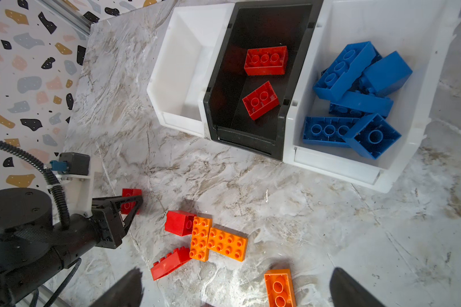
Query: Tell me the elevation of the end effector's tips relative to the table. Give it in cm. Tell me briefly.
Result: The drop is 19.7 cm.
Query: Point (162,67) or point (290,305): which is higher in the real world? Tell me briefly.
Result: Point (162,67) is higher.
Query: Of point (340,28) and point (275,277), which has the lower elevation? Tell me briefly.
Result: It's point (275,277).
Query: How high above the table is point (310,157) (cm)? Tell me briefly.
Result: It's 4.2 cm up.
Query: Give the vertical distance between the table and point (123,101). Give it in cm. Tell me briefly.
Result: It's 0.0 cm up.
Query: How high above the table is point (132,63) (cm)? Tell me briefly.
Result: It's 0.0 cm up.
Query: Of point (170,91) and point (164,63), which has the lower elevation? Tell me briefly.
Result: It's point (170,91).
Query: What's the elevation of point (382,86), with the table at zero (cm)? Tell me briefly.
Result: Its height is 3.5 cm.
